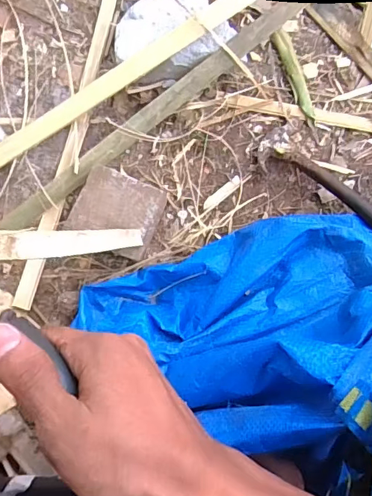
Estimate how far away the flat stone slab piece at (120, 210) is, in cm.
61.9
